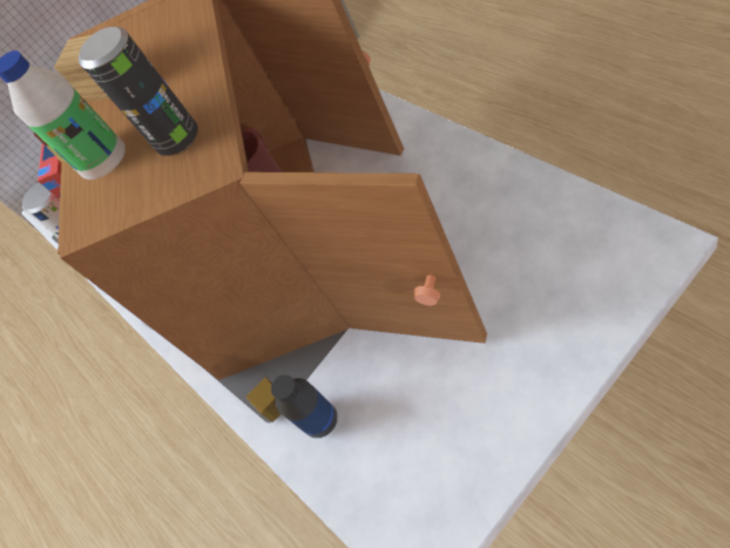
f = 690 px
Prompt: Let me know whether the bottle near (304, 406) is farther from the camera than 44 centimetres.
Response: Yes

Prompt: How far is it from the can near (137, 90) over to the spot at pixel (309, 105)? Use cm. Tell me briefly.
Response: About 43.8 centimetres, straight-line.

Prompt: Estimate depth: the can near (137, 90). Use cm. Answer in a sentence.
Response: Its depth is about 65.7 centimetres.

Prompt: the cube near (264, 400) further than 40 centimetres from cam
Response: Yes

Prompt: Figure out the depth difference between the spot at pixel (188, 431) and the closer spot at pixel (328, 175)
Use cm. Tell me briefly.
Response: 133.1 centimetres behind.

